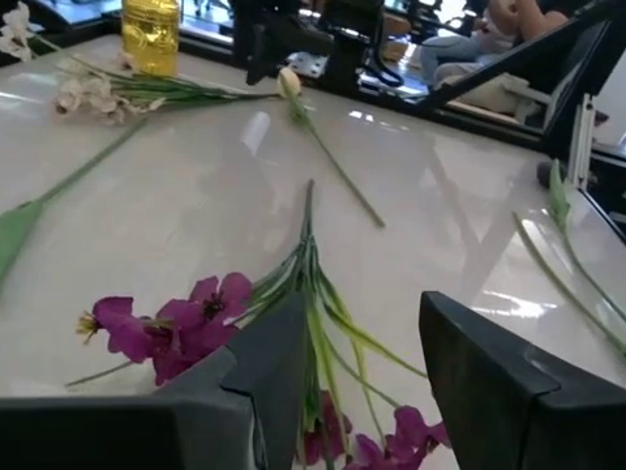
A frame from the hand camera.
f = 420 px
distance camera the spot at (371, 417)
=> 223 millimetres
What's the distance to the spot at (309, 253) from the camera position?
=> 296 millimetres
Measure the straight-line distance from the spot at (309, 253) to the spot at (556, 248).
=> 287 millimetres
The spot at (99, 317) is how far from the camera?
=> 159 millimetres
How far is the spot at (361, 439) from where the picture was taken?
=> 208 millimetres
quick q: the spot at (535, 280) farther from cam than the spot at (64, 231)? Yes or no?
=> yes
Tell me the distance from the camera to the spot at (556, 248).
=> 428 millimetres
